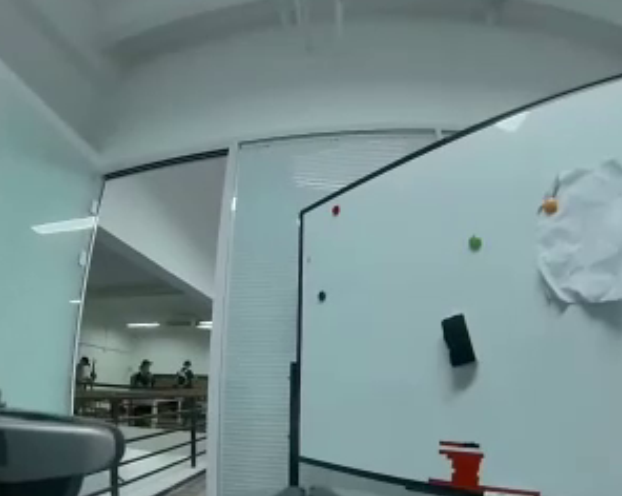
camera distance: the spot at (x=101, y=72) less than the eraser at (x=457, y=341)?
nope
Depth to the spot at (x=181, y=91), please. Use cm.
Depth: 243.7 centimetres.
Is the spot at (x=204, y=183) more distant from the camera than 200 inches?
nope
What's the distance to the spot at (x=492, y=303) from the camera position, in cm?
It's 64.2 centimetres away.
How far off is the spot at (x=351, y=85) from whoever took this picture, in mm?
Approximately 2224 millimetres.
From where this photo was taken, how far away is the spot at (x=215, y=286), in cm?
I'd say 154.2 centimetres.
